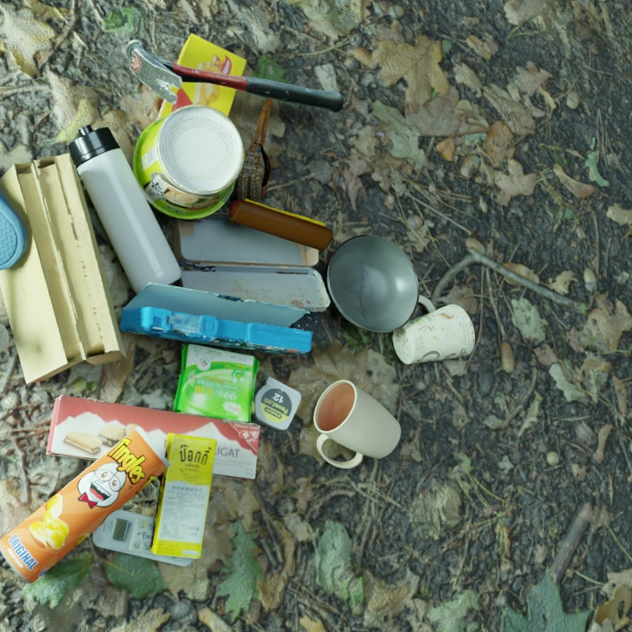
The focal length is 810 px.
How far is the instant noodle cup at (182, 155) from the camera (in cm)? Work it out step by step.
Edges: (189, 104), (189, 219)
Actual size parallel to the image plane ~ 15.2 cm
Size in pixels = 219 - 104 = 115 px
Distance = focal length * actual size / size in pixels = 810 * 15.2 / 115 = 107.1 cm
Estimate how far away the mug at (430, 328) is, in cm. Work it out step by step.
Edges: (392, 333), (475, 333)
Actual size parallel to the image plane ~ 12.5 cm
Size in pixels = 475 - 392 = 83 px
Distance = focal length * actual size / size in pixels = 810 * 12.5 / 83 = 122.0 cm
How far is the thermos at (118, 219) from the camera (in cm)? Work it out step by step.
Edges: (84, 126), (160, 284)
Actual size parallel to the image plane ~ 23.4 cm
Size in pixels = sqrt((160 - 84)**2 + (284 - 126)**2) = 175 px
Distance = focal length * actual size / size in pixels = 810 * 23.4 / 175 = 108.3 cm
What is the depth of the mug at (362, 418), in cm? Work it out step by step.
Edges: (347, 380), (347, 468)
Actual size parallel to the image plane ~ 12.4 cm
Size in pixels = 468 - 380 = 88 px
Distance = focal length * actual size / size in pixels = 810 * 12.4 / 88 = 114.1 cm
